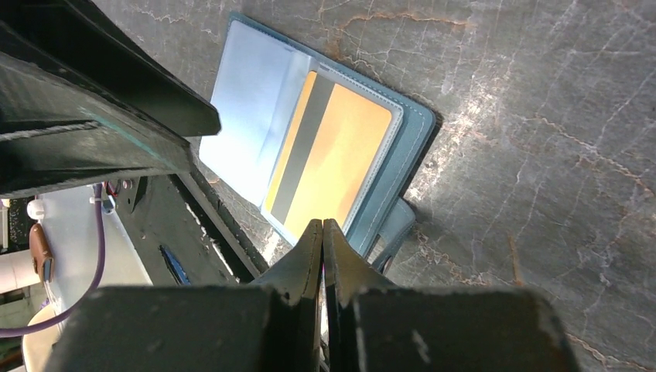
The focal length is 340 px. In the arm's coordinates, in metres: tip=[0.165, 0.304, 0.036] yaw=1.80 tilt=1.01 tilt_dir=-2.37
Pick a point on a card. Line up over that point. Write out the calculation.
Card: at (340, 162)
Going straight down, the gripper lands at: (347, 220)
Gap right in the picture ~ -0.003 m
Gap up in the picture ~ 0.028 m
Picture right, in the arm's axes = (cos(yaw), sin(yaw)) = (cos(1.80), sin(1.80)) = (-0.227, 0.974)
Picture up, in the arm's axes = (-sin(yaw), cos(yaw)) = (-0.974, -0.227)
Move = gap right * picture right + gap up * picture up = -0.003 * (-0.227, 0.974) + 0.028 * (-0.974, -0.227) = (-0.027, -0.009) m
New position = tip + move = (0.165, 0.304) + (-0.027, -0.009) = (0.138, 0.295) m
Distance to move = sqrt((-0.027)**2 + (-0.009)**2) = 0.028 m
Lined up before moving (within 0.02 m)? 0.028 >= 0.02, so no
